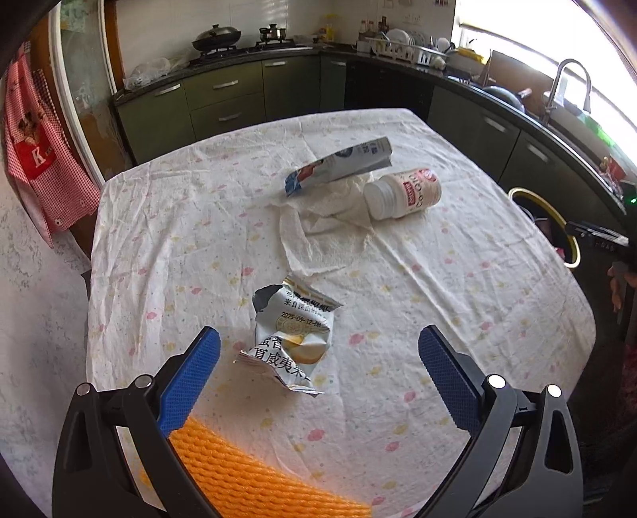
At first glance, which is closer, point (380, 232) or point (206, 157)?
point (380, 232)

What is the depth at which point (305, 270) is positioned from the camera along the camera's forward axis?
0.691 ft

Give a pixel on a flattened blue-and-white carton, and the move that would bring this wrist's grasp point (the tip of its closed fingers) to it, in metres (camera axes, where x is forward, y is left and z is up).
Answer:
(339, 165), offset (0.115, -0.025, 0.138)

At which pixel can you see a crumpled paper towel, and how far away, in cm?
(319,227), 23.7 cm

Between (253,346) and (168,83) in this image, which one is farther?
(168,83)

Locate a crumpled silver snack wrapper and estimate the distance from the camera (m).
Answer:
[293,339], 0.148 m

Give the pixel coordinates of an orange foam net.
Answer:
(255, 478)

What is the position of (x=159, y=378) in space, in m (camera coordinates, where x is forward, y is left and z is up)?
(0.067, 0.056, -0.041)

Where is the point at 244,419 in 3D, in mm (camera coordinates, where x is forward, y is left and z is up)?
(138, 49, -107)

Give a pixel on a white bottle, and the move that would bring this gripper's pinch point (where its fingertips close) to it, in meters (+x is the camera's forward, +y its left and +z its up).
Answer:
(402, 193), offset (0.090, -0.084, 0.102)

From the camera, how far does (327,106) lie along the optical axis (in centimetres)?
138.9

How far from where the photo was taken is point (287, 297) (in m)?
0.15

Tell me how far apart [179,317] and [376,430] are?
0.579 feet

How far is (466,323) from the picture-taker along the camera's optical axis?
0.18 metres

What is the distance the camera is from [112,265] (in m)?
0.21

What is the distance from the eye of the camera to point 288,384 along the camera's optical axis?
0.436 ft

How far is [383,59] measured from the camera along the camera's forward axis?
86.7 cm

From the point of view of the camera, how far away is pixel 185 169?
30.7cm

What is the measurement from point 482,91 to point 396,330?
1.03m

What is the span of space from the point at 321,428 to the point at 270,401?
0.127 feet

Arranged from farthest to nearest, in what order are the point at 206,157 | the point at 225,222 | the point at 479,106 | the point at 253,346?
the point at 479,106, the point at 206,157, the point at 225,222, the point at 253,346

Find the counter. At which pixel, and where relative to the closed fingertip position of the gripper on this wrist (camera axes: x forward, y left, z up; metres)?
(458, 279), offset (0.078, -0.138, 0.019)

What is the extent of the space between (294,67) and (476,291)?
5.190ft
